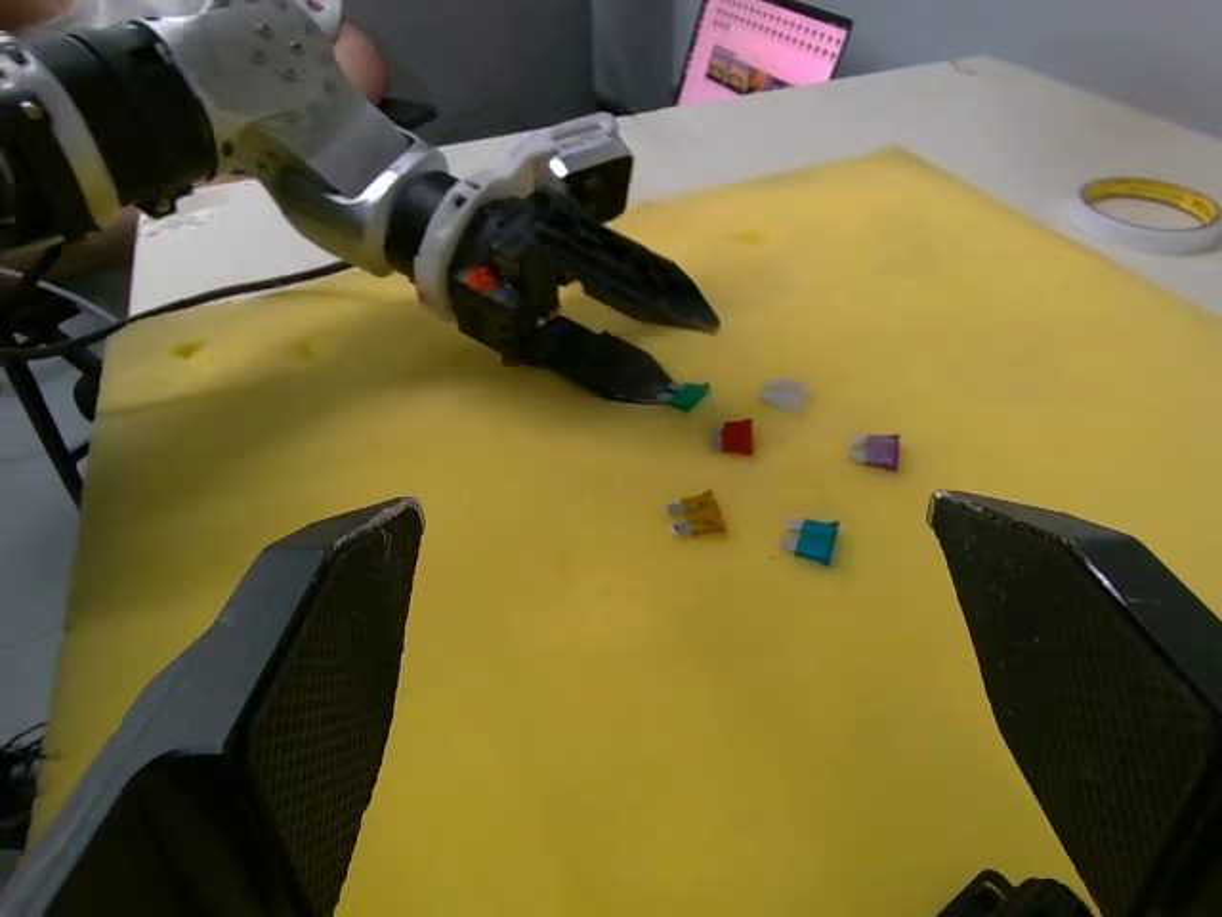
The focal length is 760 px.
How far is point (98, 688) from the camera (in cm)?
23.3
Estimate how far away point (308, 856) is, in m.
0.07
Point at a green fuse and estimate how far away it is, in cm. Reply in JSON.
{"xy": [684, 396], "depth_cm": 33.0}
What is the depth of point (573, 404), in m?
0.33
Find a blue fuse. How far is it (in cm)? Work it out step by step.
Pixel: (812, 539)
Endpoints: (791, 534), (835, 545)
Span in the image = √((835 - 791)² + (545 - 534)²) = 45 px
Physical span ≈ 1.6 cm
Distance from the camera = focal length · physical span / span in the image = 760 · 1.6 / 45 = 27.0 cm
